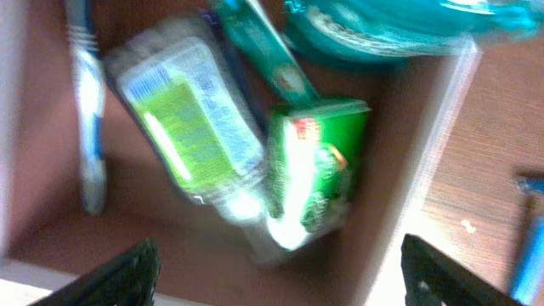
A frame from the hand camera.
How far are you from the green packet near (316, 133)? Measure from the fingertips.
Answer: 7.2 cm
Estimate depth: the blue toothbrush near (89, 84).
Answer: 16.2 cm
In the gripper's frame, where vertically is the blue toothbrush near (89, 84) compared with the gripper's line of pointing?
Answer: 4.0 cm up
left or right of the jaws: the blue toothbrush near (89, 84)
Answer: left
